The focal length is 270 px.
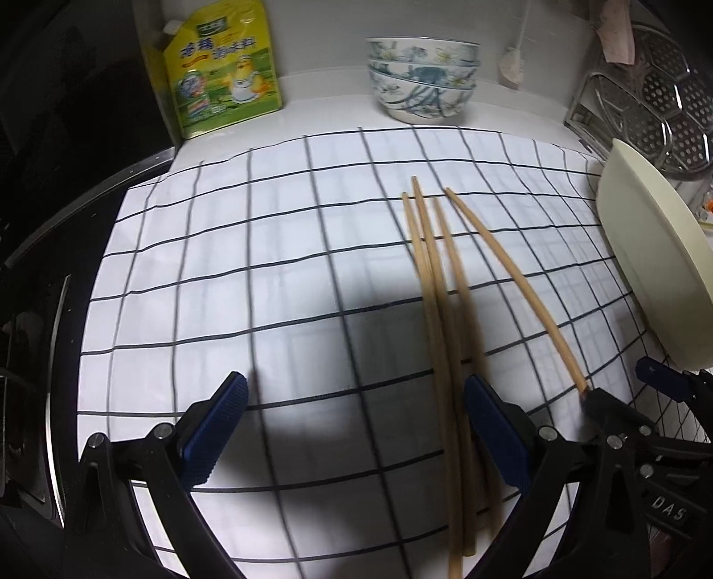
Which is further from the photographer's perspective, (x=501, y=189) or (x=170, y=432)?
(x=501, y=189)

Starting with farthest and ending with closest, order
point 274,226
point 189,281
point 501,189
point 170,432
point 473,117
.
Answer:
1. point 473,117
2. point 501,189
3. point 274,226
4. point 189,281
5. point 170,432

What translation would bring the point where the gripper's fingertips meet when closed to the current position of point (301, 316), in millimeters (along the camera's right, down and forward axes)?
(-27, -25, 7)

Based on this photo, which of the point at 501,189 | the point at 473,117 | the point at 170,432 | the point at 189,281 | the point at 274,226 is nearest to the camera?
the point at 170,432

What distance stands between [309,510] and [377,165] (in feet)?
0.733

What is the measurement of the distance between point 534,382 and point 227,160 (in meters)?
0.271

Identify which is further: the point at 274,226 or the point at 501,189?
the point at 501,189

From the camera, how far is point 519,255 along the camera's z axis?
162 mm

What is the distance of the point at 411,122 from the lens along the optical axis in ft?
0.798

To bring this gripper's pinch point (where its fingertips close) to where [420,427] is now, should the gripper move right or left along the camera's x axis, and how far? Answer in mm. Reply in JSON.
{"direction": "right", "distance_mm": 30}

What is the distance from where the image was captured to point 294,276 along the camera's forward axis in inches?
5.84

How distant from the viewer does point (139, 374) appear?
0.112 metres

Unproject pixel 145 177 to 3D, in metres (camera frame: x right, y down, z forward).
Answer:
(-0.232, -0.134, 0.212)

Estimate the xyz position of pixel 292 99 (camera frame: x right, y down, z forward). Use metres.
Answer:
(-0.082, -0.257, 0.277)

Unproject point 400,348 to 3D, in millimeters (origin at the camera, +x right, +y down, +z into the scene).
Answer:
(22, 24, 131)

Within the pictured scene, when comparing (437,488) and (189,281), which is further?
(189,281)

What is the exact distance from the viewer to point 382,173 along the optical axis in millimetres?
191

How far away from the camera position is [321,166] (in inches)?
7.45

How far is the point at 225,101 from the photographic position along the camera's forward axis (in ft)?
0.744

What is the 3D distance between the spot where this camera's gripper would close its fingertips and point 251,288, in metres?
0.071

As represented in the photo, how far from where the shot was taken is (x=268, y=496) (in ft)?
0.308

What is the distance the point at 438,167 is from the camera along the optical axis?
198mm

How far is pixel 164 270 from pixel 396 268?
0.149m

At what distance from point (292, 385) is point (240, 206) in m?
0.128

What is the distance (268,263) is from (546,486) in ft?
0.526

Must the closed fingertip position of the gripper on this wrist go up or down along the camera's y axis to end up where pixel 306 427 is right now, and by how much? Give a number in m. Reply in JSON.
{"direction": "down", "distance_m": 0.023}

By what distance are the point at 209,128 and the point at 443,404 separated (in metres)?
0.356
